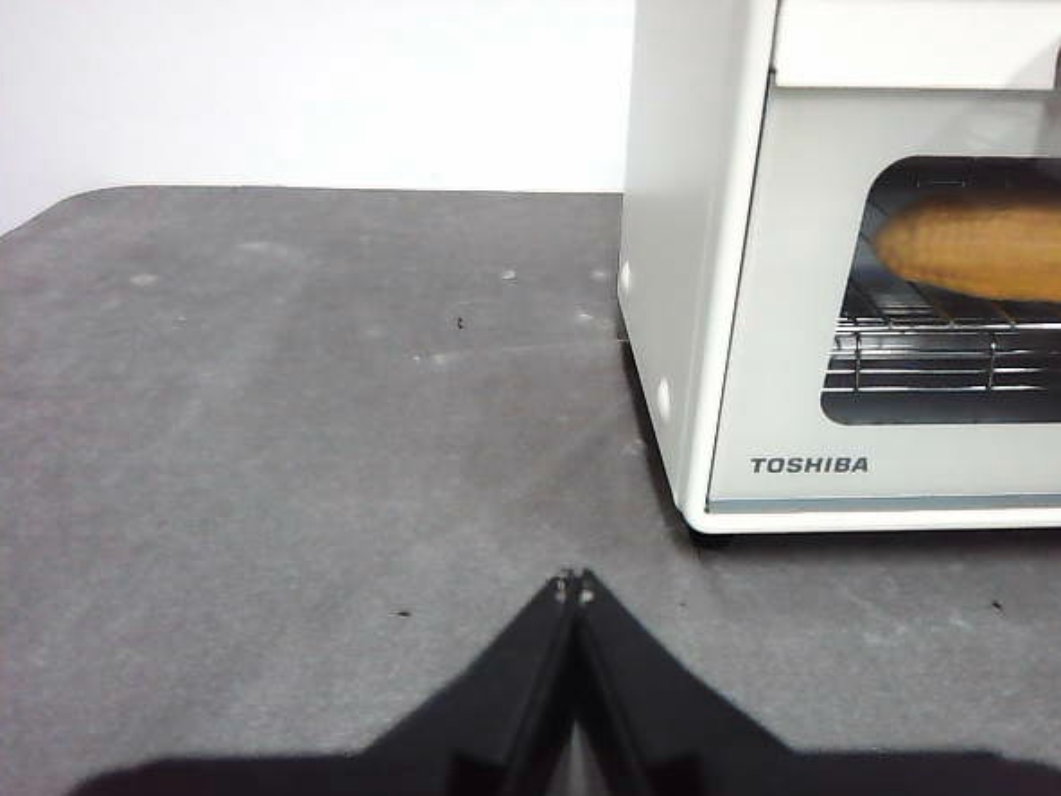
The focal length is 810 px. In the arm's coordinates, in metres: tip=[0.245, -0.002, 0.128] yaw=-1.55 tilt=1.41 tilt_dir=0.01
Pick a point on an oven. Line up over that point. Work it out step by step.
Oven: pixel (803, 385)
Going straight down, the gripper lands: below the image
Error right in the image: about 0.074 m
Error up in the image: about 0.143 m
Image right, in the arm's axes = (cos(yaw), sin(yaw)) = (cos(-1.55), sin(-1.55)) = (0.021, -1.000)
Image up, in the arm's axes = (-sin(yaw), cos(yaw)) = (1.000, 0.021)
Move = error right * image right + error up * image up = 0.074 * (0.021, -1.000) + 0.143 * (1.000, 0.021) = (0.145, -0.071) m
Target = tip + move = (0.245, -0.002) + (0.145, -0.071) = (0.390, -0.073) m
Length of the move = sqrt(0.145^2 + (-0.071)^2) = 0.161 m
Already lined up (within 0.02 m)? 0.161 >= 0.02, so no
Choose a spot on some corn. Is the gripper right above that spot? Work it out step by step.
Corn: pixel (1009, 248)
Going straight down, the gripper lands: below the image
Error right in the image: about 0.128 m
Error up in the image: about 0.145 m
Image right, in the arm's axes = (cos(yaw), sin(yaw)) = (cos(-1.55), sin(-1.55)) = (0.021, -1.000)
Image up, in the arm's axes = (-sin(yaw), cos(yaw)) = (1.000, 0.021)
Move = error right * image right + error up * image up = 0.128 * (0.021, -1.000) + 0.145 * (1.000, 0.021) = (0.148, -0.125) m
Target = tip + move = (0.245, -0.002) + (0.148, -0.125) = (0.393, -0.127) m
Length of the move = sqrt(0.148^2 + (-0.125)^2) = 0.194 m
Lined up (within 0.02 m)? 0.194 >= 0.02, so no
